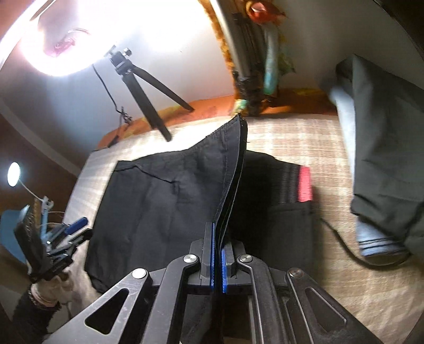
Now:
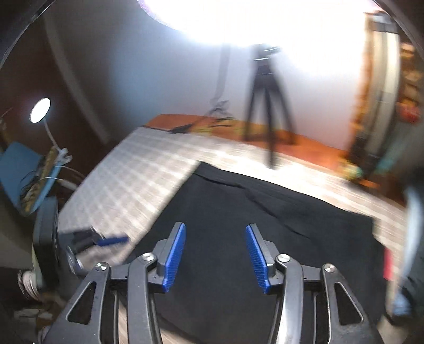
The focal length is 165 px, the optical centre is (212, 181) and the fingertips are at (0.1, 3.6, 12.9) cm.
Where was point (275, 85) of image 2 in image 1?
[140, 77]
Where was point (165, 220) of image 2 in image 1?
[101, 212]
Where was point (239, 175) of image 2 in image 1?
[140, 158]
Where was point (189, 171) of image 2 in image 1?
[111, 171]
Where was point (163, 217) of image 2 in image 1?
[100, 210]
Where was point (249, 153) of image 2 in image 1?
[153, 137]
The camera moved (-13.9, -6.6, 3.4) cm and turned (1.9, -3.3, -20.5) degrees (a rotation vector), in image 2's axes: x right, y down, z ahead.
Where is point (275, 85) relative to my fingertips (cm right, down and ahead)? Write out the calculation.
Same point in image 1: (140, 77)
Lens distortion: too large to triangulate
Depth by eye ~ 22.1 cm
Right of the camera ~ 10.3 cm
Down from the camera ~ -15.7 cm
From the fingertips = (right, down, depth) - fingertips = (10.3, -15.7, 22.1) - (0.1, 3.6, 12.9) = (10.2, -19.3, 9.2) cm
Would closing now pinch that exact spot? no
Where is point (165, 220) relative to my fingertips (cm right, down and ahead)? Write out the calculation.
Same point in image 1: (101, 212)
Lens distortion: too large to triangulate
Depth by eye ~ 25.6 cm
Right of the camera ~ -7.6 cm
Down from the camera ~ 6.3 cm
From the fingertips = (right, down, depth) - fingertips = (-7.6, 6.3, 25.6) - (0.1, 3.6, 12.9) = (-7.7, 2.7, 12.7) cm
Would closing now pinch that exact spot? no
